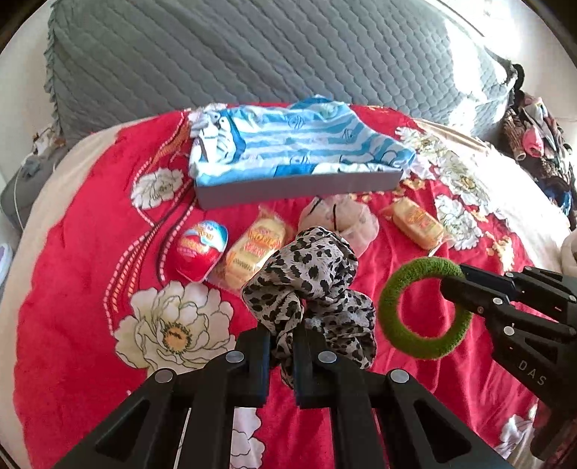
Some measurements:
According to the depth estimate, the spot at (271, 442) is 126 millimetres from the camera.
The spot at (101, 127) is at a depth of 467 millimetres.
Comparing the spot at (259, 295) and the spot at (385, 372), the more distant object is the spot at (385, 372).
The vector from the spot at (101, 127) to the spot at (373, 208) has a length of 749 millimetres.
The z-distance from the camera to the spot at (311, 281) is 95 millimetres.
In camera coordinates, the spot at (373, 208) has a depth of 301 millimetres.
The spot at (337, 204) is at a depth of 235 millimetres.
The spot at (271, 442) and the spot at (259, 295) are 139 millimetres apart.
